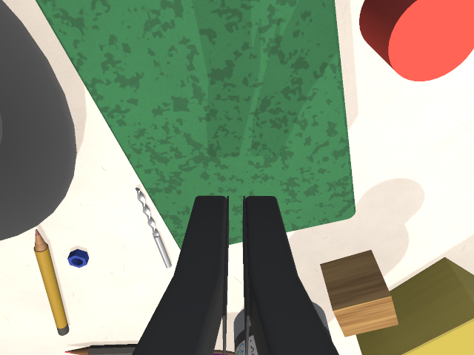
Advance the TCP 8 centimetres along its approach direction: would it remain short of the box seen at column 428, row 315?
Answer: nope
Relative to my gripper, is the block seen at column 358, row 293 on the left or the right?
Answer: Right for the block seen at column 358, row 293.
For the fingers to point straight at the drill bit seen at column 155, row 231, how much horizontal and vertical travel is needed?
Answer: The offset is 4.4 centimetres to the left and 6.1 centimetres down.
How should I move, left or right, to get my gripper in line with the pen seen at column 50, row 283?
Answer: For the pen seen at column 50, row 283, it's left.
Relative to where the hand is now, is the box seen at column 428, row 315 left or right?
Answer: My answer: right.
